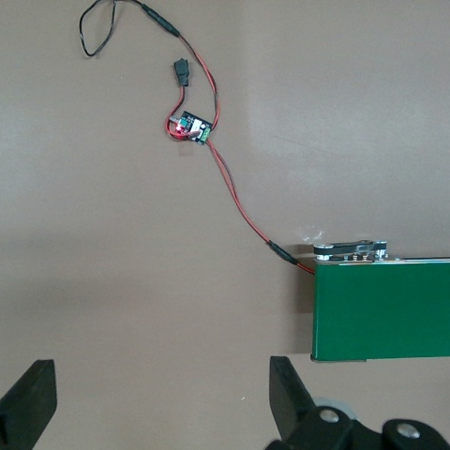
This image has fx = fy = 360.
you're the gripper. is the small circuit board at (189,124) less than 90cm from your fingertips? True or false?
True.
